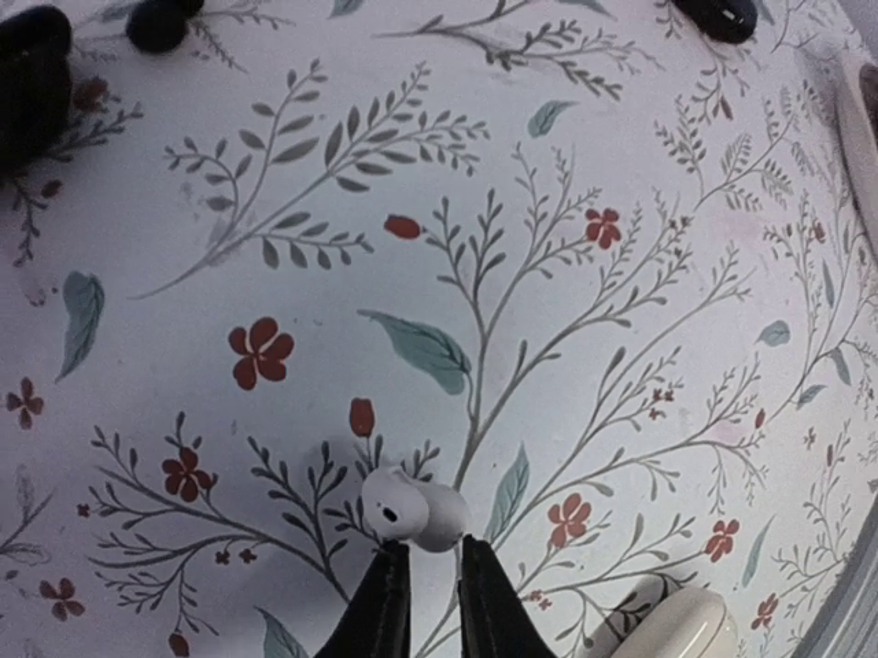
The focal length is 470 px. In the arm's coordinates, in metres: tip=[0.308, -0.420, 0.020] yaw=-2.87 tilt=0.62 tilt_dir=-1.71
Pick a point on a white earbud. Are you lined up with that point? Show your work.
White earbud: at (404, 507)
Spot straight below the gripper: (436, 559)
Offset right in the picture: about -0.006 m
Offset up in the picture: about 0.012 m
Picture right, in the arm's axes = (cos(yaw), sin(yaw)) = (cos(-2.87), sin(-2.87)) = (-0.963, -0.268)
Picture up, in the arm's axes = (-sin(yaw), cos(yaw)) = (0.268, -0.963)
Move = offset right * picture right + offset up * picture up = -0.006 * (-0.963, -0.268) + 0.012 * (0.268, -0.963) = (0.009, -0.010) m
Target = tip + move = (0.308, -0.420) + (0.009, -0.010) = (0.317, -0.430) m
Length of the move = sqrt(0.009^2 + (-0.010)^2) = 0.013 m
Lined up (within 0.02 m)? 0.013 < 0.02, so yes
